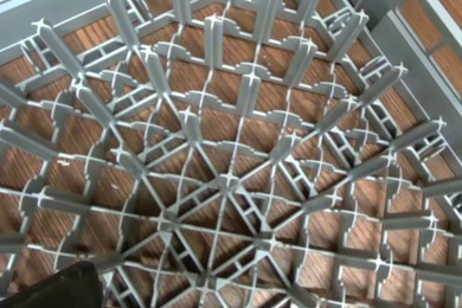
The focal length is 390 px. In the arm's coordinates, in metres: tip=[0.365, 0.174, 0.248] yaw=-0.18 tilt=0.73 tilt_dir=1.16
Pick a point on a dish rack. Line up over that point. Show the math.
Dish rack: at (263, 172)
Spot straight below the gripper: (228, 256)
Offset right in the image ~ 0.029 m
Offset up in the image ~ 0.074 m
Image right, in the arm's axes = (cos(yaw), sin(yaw)) = (cos(-0.18), sin(-0.18)) = (0.984, -0.179)
Image up, in the arm's axes = (-sin(yaw), cos(yaw)) = (0.179, 0.984)
Move = offset right * image right + offset up * image up = 0.029 * (0.984, -0.179) + 0.074 * (0.179, 0.984) = (0.042, 0.068) m
Target = tip + move = (0.365, 0.174) + (0.042, 0.068) = (0.407, 0.242) m
Length of the move = sqrt(0.042**2 + 0.068**2) = 0.080 m
Lined up already (within 0.02 m)? 0.080 >= 0.02, so no
